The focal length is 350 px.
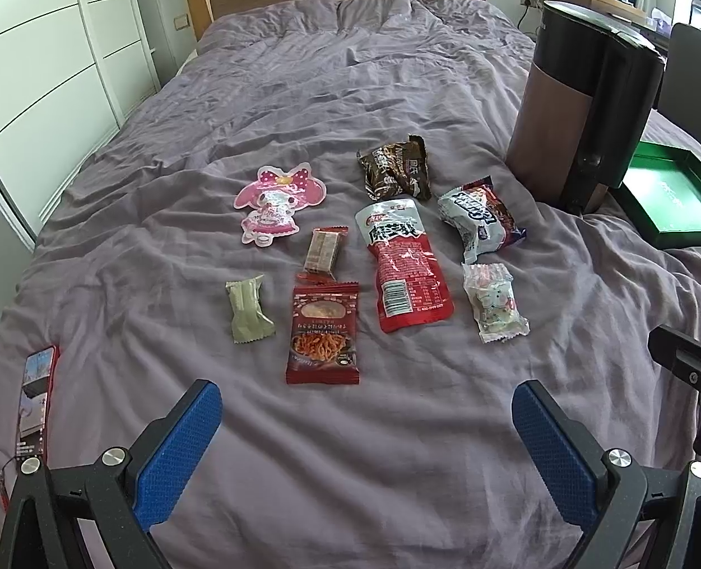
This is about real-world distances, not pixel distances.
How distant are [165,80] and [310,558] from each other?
218.4 centimetres

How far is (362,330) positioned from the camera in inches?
10.81

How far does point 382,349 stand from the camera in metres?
0.262

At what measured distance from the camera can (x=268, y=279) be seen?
0.309 m

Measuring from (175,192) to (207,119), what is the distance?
0.241 meters

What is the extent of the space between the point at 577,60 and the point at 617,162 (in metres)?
0.106

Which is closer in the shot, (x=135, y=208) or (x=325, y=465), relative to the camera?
(x=325, y=465)

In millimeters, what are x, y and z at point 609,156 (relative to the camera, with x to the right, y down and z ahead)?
(229, -114, 226)

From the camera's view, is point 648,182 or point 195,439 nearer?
point 195,439

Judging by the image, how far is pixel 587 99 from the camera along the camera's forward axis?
0.779 feet

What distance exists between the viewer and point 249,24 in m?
1.067

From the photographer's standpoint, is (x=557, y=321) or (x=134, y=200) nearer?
(x=557, y=321)

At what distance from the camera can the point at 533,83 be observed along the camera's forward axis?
287 mm

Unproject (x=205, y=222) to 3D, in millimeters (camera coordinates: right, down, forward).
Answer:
(-165, -71, 363)

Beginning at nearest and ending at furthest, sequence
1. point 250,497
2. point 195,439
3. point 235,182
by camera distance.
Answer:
1. point 195,439
2. point 250,497
3. point 235,182

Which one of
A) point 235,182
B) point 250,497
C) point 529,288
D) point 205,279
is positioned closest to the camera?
point 250,497

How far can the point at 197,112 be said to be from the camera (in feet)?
1.951

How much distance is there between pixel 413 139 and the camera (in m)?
0.376

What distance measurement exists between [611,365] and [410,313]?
0.175m

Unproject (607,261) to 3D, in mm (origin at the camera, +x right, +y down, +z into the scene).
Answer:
(254, -23, 272)

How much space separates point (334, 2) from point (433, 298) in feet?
4.880

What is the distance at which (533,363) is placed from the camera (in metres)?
0.229

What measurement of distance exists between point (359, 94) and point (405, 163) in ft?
0.772
